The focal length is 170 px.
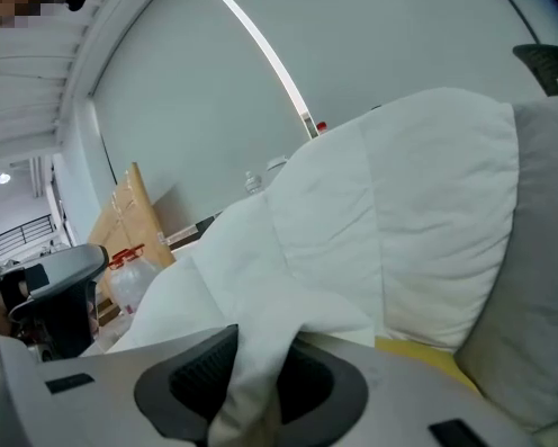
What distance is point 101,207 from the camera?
3.682ft

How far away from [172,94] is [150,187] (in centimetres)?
72.0

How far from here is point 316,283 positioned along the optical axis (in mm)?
278

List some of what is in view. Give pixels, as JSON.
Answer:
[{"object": "white cloth", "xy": [254, 402]}]

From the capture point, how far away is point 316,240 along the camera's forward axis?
0.291 meters

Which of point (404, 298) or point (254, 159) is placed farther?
point (254, 159)

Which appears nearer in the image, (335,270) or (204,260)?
(335,270)

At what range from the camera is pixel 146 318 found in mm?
259

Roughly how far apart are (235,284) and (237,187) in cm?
68.3

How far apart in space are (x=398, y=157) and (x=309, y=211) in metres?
0.168

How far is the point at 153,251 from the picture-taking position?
886mm

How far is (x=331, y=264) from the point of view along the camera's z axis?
0.881 ft

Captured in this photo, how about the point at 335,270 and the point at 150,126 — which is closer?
the point at 335,270

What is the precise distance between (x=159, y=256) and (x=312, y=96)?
118.3 centimetres

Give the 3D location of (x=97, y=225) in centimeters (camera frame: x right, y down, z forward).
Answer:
(-182.5, -2.7, 114.5)

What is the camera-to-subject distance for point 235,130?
818 millimetres

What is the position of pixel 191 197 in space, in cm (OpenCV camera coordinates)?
(-56.2, -18.0, 101.4)

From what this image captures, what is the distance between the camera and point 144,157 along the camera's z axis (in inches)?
41.29
